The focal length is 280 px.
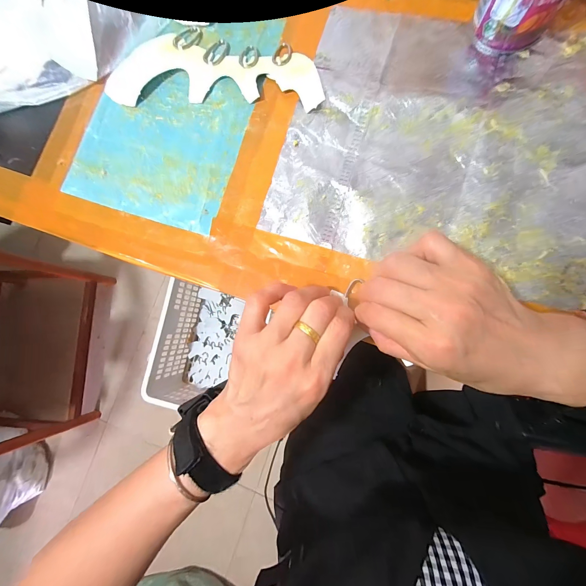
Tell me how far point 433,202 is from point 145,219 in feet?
0.897

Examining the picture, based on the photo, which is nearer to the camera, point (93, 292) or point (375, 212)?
point (375, 212)

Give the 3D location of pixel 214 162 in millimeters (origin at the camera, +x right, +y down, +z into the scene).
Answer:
(-78, -129, 276)

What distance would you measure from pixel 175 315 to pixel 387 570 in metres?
0.793

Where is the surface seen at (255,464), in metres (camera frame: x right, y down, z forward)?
(-0.142, 0.648, 1.049)

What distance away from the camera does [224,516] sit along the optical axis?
985mm

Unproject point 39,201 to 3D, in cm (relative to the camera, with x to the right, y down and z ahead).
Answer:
(-26.7, -9.7, 29.4)

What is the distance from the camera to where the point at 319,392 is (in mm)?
187

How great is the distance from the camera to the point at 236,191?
269 mm

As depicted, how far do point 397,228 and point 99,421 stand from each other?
48.72 inches

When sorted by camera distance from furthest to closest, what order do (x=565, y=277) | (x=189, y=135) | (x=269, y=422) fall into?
(x=189, y=135) > (x=565, y=277) > (x=269, y=422)

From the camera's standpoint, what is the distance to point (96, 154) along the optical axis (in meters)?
0.293

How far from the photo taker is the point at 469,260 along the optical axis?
179mm

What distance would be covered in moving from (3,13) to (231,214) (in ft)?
1.104

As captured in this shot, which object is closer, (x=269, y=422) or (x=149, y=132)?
(x=269, y=422)

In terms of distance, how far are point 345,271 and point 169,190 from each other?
0.193 m

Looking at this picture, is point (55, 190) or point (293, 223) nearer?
point (293, 223)

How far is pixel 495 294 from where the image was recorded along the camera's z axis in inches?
6.83

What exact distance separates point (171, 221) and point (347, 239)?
0.563 ft

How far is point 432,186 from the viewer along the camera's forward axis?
9.73 inches

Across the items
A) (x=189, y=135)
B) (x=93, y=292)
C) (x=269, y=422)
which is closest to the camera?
(x=269, y=422)

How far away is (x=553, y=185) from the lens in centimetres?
23.5

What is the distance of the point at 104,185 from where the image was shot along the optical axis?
11.37 inches
